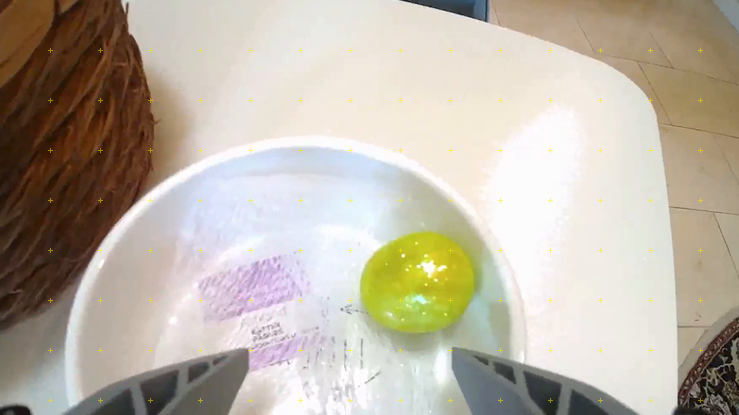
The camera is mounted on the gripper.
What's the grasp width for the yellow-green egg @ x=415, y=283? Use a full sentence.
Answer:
The estimated width of the yellow-green egg @ x=415, y=283 is 40mm.
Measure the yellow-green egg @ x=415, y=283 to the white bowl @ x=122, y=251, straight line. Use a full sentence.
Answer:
distance from the yellow-green egg @ x=415, y=283 to the white bowl @ x=122, y=251 is roughly 100mm
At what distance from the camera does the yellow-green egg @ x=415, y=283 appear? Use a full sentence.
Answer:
The camera is separated from the yellow-green egg @ x=415, y=283 by 132mm.
